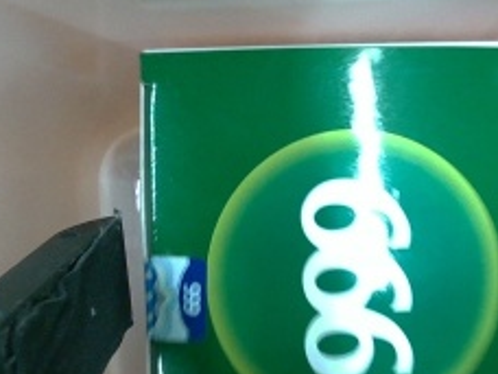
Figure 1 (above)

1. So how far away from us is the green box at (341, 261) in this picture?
4 in
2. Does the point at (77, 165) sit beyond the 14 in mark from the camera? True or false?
false
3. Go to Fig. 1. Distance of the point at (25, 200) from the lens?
7 in
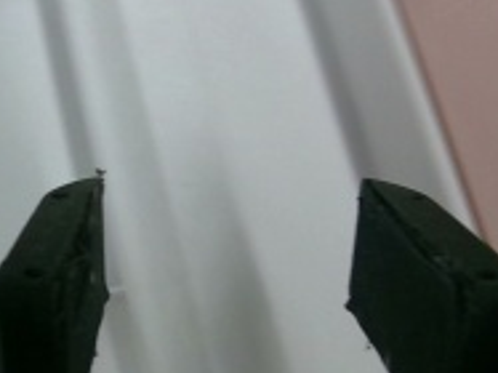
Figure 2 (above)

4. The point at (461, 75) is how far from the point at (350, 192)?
3 in
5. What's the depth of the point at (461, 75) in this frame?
8 in
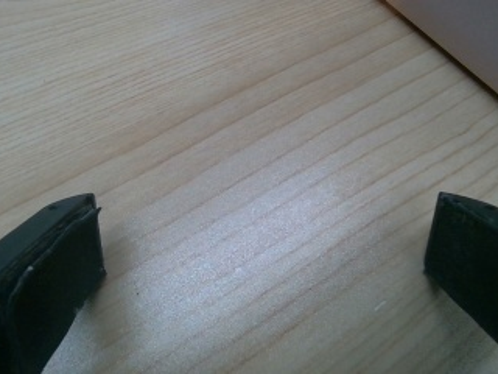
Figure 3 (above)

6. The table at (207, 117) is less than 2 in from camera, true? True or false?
false
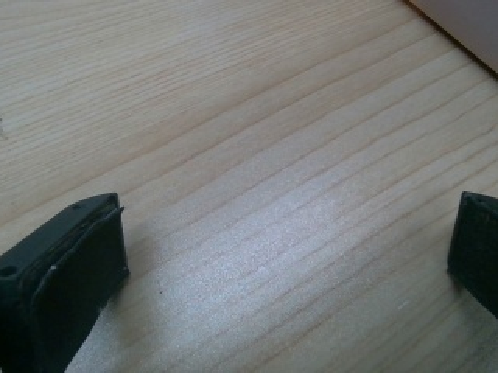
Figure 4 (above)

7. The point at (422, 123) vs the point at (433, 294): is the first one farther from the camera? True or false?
true
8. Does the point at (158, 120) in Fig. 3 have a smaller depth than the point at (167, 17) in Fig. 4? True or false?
true
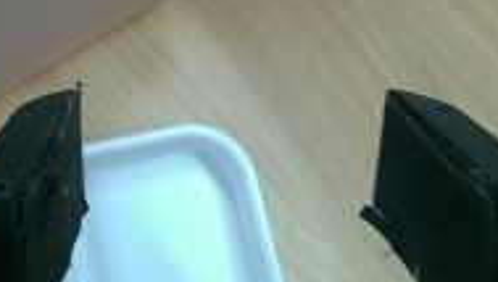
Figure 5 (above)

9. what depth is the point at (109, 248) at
10 in
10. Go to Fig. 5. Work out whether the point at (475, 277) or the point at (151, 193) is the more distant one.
the point at (151, 193)
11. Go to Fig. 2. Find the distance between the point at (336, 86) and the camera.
7 in
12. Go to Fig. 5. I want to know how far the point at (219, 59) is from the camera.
11 in
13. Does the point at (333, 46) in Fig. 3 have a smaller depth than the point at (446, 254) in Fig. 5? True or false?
false
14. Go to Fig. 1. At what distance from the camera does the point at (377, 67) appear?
4 in
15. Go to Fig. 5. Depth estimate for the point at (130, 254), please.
10 in
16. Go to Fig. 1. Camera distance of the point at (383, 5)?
7 in
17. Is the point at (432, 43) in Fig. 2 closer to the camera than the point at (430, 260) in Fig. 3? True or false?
false
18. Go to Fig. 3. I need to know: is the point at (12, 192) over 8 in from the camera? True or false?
false
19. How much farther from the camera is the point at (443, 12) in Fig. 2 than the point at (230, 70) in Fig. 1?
4 in
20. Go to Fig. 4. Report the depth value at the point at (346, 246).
4 in
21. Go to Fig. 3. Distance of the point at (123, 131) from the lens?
5 in
